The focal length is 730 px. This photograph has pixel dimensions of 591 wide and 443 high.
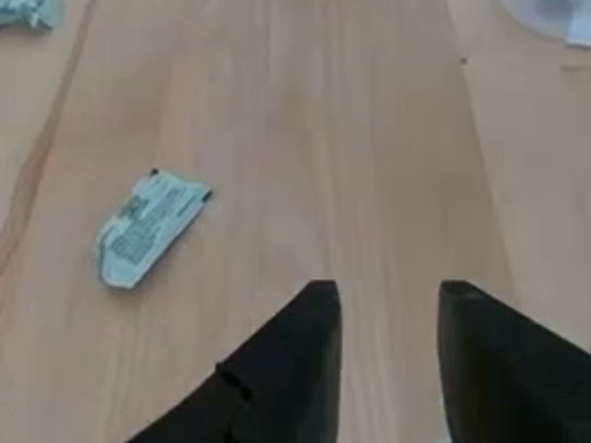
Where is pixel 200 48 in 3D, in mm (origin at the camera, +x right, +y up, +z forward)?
(-47, 86, 357)

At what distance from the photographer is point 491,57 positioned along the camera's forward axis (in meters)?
0.348

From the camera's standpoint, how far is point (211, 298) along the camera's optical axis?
0.869 feet

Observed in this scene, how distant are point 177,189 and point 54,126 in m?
0.074

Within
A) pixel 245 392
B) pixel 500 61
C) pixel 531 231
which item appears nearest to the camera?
pixel 245 392

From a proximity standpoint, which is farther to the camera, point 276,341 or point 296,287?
point 296,287

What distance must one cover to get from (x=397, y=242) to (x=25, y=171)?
15.8cm

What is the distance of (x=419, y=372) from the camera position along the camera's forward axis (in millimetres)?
246

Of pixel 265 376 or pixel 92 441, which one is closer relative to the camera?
pixel 265 376

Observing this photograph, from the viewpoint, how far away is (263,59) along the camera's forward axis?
1.150ft

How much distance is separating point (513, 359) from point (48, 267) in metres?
0.228

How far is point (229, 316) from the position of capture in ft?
0.855

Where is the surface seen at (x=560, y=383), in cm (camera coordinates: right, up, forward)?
(2.6, -1.6, 7.2)

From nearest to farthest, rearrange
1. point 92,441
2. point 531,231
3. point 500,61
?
point 92,441 → point 531,231 → point 500,61

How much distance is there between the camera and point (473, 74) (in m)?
0.340

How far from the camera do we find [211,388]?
0.072m

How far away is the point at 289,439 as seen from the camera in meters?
0.062

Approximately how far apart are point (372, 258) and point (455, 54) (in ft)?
0.430

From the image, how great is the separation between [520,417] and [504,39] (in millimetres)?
315

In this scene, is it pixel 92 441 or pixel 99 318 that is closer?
pixel 92 441

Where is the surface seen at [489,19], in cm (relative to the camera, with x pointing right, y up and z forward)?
(10.0, 10.4, 36.7)

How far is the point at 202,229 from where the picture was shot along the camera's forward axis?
0.285m

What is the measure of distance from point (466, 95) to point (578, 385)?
0.901 feet
